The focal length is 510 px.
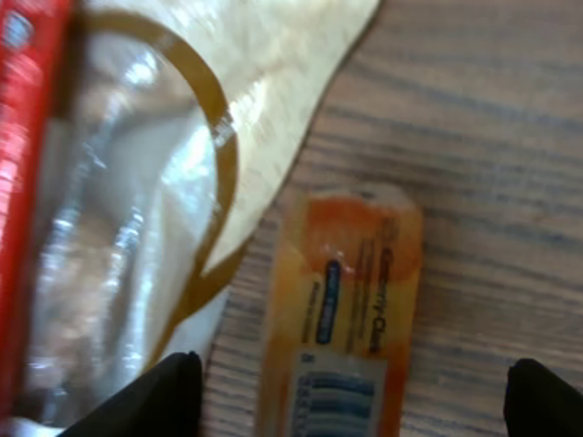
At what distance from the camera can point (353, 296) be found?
85 millimetres

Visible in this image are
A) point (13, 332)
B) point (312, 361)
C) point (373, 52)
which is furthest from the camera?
point (373, 52)

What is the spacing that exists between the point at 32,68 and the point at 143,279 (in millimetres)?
53

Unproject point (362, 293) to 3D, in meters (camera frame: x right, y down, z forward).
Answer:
(0.012, 0.013, 0.085)

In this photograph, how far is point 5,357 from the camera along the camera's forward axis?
115 millimetres

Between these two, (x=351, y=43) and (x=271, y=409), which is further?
(x=351, y=43)

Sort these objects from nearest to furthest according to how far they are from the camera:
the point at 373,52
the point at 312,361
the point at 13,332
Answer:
the point at 312,361 < the point at 13,332 < the point at 373,52

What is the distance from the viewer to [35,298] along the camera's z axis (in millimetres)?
121

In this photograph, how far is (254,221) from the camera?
141 mm

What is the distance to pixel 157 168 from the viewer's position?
0.420ft

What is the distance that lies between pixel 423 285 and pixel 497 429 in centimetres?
4.2

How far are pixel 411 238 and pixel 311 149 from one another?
6.0 cm

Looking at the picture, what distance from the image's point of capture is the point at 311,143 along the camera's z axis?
0.14 metres

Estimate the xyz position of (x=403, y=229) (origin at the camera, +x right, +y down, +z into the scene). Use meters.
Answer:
(0.019, 0.002, 0.086)

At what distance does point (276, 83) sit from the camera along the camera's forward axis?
0.426 ft

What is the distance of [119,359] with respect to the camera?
129 mm

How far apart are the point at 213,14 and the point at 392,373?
3.47 inches

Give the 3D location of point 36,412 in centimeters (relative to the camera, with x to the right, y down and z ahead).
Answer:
(-5.7, 4.4, 12.4)

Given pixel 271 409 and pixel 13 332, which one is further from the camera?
pixel 13 332

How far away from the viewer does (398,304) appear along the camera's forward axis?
85 millimetres
